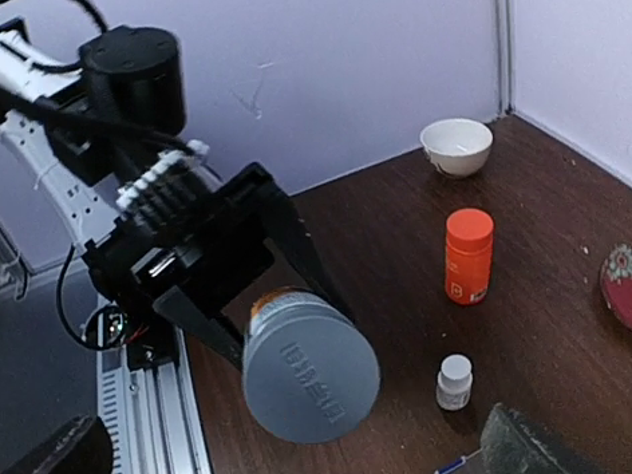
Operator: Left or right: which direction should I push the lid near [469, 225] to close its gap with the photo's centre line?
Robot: left
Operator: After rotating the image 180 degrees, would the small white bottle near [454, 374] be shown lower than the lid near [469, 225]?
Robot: no
